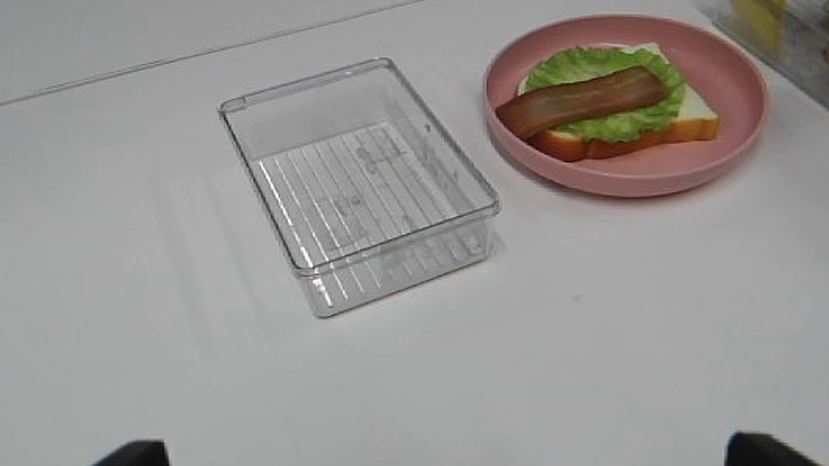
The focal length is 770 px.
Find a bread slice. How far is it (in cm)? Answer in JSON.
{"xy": [696, 122], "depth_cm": 56.2}
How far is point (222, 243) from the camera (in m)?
0.527
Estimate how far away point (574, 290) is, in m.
0.486
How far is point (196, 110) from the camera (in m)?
0.633
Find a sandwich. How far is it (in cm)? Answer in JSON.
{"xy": [593, 102], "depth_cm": 56.2}
